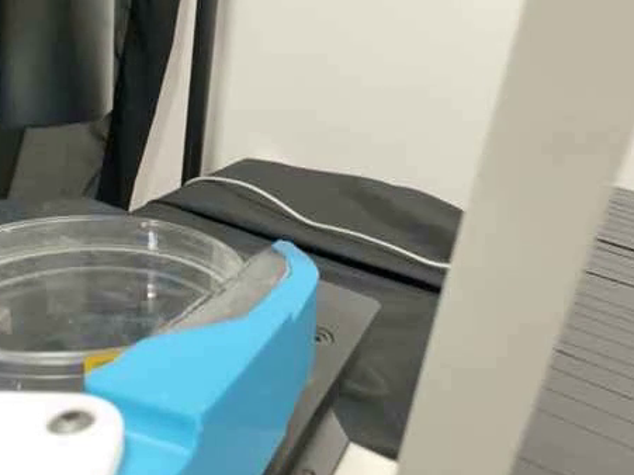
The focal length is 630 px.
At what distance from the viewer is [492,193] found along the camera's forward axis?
0.13 m

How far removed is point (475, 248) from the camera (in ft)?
0.44

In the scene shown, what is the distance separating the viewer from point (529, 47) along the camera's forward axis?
0.12m

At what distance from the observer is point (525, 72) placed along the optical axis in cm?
11.8

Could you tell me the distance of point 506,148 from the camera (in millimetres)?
125
